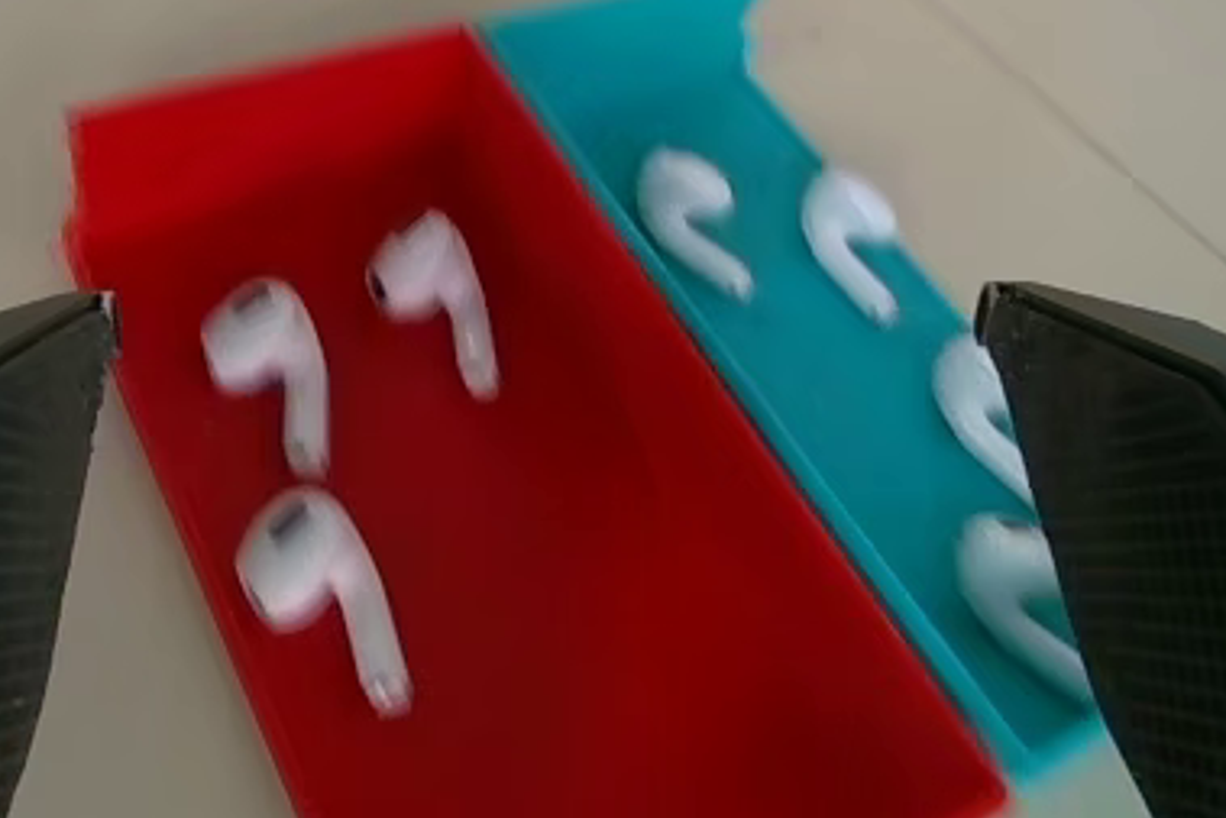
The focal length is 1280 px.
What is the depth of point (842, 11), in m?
0.360
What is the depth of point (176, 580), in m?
0.224
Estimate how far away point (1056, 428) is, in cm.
9.3
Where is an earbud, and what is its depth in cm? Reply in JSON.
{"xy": [257, 334], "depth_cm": 23.6}
